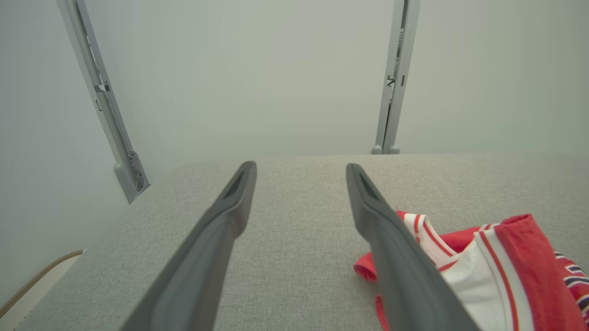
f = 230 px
Prompt: Work out how far point (312, 17) is from the camera's viewpoint. Round it.
Response: 27in

Prompt: How far is point (68, 236) from where the picture was taken? Round it.
Response: 23in

Prompt: Which lies at a shorter distance from the camera: point (220, 64) or point (248, 278)?
Response: point (248, 278)

Prompt: Depth comparison between point (288, 119) and point (262, 318): which is farther?
Response: point (288, 119)

